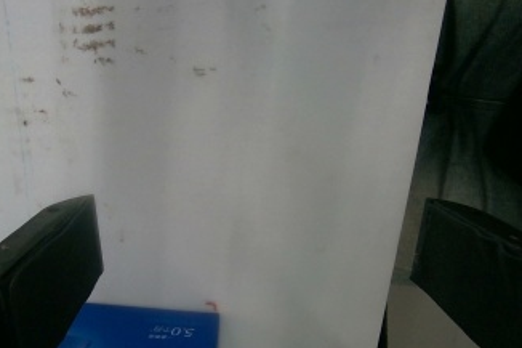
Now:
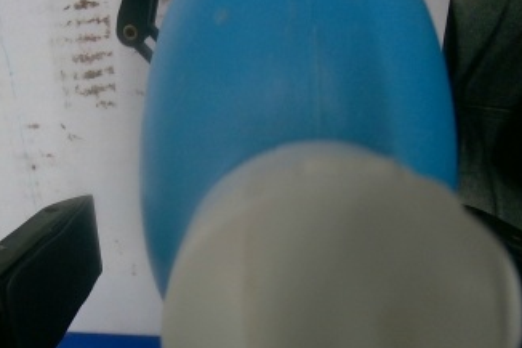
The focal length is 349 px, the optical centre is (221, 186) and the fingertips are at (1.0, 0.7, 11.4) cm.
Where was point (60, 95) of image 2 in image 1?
[57, 48]
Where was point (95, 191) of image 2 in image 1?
[87, 151]
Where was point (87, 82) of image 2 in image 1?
[86, 37]
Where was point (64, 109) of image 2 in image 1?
[61, 64]
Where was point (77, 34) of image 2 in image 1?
out of view
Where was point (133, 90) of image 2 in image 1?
[133, 48]
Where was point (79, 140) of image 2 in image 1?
[74, 97]
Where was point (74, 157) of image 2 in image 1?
[68, 115]
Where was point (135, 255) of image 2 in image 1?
[124, 221]
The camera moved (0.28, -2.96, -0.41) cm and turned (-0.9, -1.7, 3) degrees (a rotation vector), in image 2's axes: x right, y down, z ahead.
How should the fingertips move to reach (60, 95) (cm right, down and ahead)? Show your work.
In image 1: (57, 48)
Lens distortion: small
Corrected for the turn = (57, 48) rotated by (0.9, 1.7, -3) degrees = (61, 52)
Shift in y = 52 − 95 = -43 px
Pixels from centre = 52 − 186 = -134 px
Depth = (focal length × move down − pixels from centre × move ahead) ÷ shift = (349 × (-2.96) − (-134) × (-0.41)) ÷ (-43) = (-1033.04 − 54.94) ÷ (-43) = -1087.98 ÷ (-43) = 25.3 cm
Right of the camera = (x − centre x) × depth ÷ focal length = (60 − 221) × 25.3 ÷ 349 = -11.7 cm
Down from the camera = (y − centre y) × depth ÷ focal length = (95 − 186) × 25.3 ÷ 349 = -6.6 cm
Offset = (right, down, depth) − fingertips = (-11.7, -6.6, 25.3) − (1.0, 0.7, 11.4) = (-12.7, -7.3, 13.9) cm
Would closing now pinch that exact spot? no
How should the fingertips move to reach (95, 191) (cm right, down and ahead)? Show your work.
In image 1: (87, 151)
Lens distortion: small
Corrected for the turn = (87, 151) rotated by (0.9, 1.7, -3) degrees = (97, 153)
Shift in y = 153 − 191 = -38 px
Pixels from centre = 153 − 186 = -33 px
Depth = (focal length × move down − pixels from centre × move ahead) ÷ shift = (349 × (-2.96) − (-33) × (-0.41)) ÷ (-38) = (-1033.04 − 13.53) ÷ (-38) = -1046.57 ÷ (-38) = 27.5 cm
Right of the camera = (x − centre x) × depth ÷ focal length = (95 − 221) × 27.5 ÷ 349 = -9.9 cm
Down from the camera = (y − centre y) × depth ÷ focal length = (191 − 186) × 27.5 ÷ 349 = 0.4 cm
Offset = (right, down, depth) − fingertips = (-9.9, 0.4, 27.5) − (1.0, 0.7, 11.4) = (-10.9, -0.3, 16.1) cm
Would closing now pinch that exact spot? no
